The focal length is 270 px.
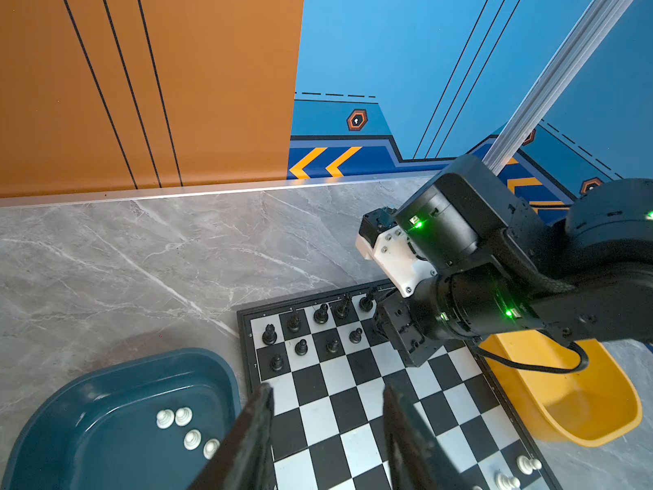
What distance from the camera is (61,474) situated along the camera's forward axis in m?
0.247

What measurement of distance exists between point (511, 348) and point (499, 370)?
0.276ft

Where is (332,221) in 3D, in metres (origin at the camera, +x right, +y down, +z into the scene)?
(0.011, -0.042, 0.517)

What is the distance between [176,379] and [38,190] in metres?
0.398

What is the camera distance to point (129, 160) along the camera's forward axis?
0.458 metres

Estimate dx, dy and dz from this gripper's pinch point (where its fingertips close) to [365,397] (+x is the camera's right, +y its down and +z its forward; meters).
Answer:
(0.045, 0.119, 0.231)

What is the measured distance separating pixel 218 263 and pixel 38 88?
305 millimetres

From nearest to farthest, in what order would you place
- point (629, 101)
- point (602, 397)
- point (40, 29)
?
point (40, 29), point (602, 397), point (629, 101)

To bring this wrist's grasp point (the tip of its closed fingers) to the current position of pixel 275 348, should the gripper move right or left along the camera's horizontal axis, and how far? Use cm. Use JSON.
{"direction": "left", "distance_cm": 6.2}

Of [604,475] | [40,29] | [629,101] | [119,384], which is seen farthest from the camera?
[629,101]

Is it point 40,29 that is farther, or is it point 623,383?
point 623,383

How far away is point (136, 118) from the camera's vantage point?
415mm

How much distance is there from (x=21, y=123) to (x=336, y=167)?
0.502 meters

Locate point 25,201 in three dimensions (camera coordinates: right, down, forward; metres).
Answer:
(-0.450, -0.061, 0.414)

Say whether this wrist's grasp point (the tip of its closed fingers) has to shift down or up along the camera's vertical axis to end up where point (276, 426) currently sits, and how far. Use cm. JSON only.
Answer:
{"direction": "down", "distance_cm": 12.9}

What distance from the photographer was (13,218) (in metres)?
0.395

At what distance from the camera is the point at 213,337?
1.158 ft

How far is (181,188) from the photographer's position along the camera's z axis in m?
0.492

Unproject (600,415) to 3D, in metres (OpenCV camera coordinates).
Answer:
(0.365, 0.211, 0.365)

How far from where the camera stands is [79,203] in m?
0.431

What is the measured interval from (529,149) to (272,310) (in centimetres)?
74.5

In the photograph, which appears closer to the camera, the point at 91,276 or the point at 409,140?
the point at 91,276

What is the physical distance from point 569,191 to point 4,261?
102.4 centimetres

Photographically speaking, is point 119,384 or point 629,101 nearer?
point 119,384

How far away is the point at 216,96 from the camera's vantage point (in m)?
0.430

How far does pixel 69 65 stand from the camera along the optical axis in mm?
346

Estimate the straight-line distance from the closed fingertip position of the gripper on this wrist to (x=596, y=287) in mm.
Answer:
141
